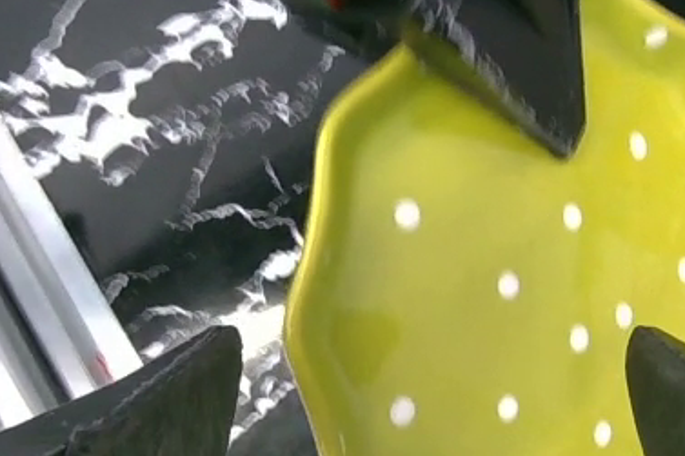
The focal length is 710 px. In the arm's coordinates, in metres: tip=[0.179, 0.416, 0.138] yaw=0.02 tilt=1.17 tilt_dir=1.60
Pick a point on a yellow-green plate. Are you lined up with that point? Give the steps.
Yellow-green plate: pixel (478, 277)
Going straight down, the gripper lands at: (435, 370)
Gap right in the picture ≈ 0.012 m
Gap up in the picture ≈ 0.026 m
Picture right, in the arm's axes = (cos(yaw), sin(yaw)) = (cos(0.02), sin(0.02)) = (1.000, 0.020)
Picture up, in the arm's axes = (-sin(yaw), cos(yaw)) = (-0.020, 1.000)
Move = gap right × picture right + gap up × picture up = 0.012 × (1.000, 0.020) + 0.026 × (-0.020, 1.000) = (0.011, 0.026) m
Goal = tip + move = (0.179, 0.416) + (0.011, 0.026) = (0.190, 0.442) m
Length of the move = √(0.011² + 0.026²) = 0.028 m
Lined up (within 0.02 m)? 0.028 ≥ 0.02, so no
